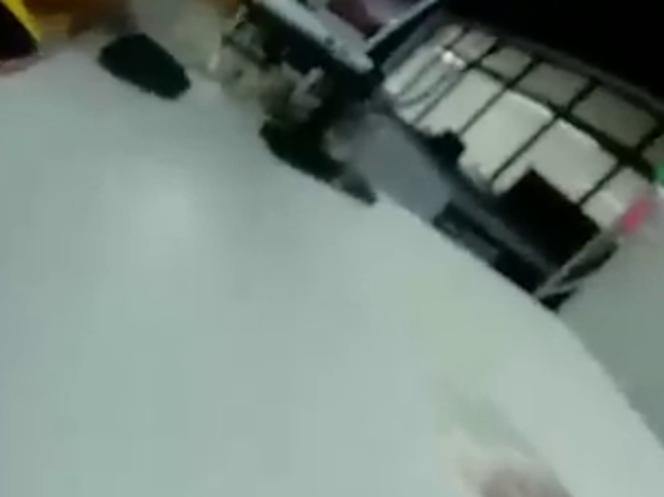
| depth of the white worktop at x=95, y=377 | 17 cm |
| point x=533, y=156 observed depth | 401 cm |
| camera range to point x=529, y=327 | 71 cm |
| front-most of point x=577, y=198, point x=658, y=237 | point x=658, y=237 |
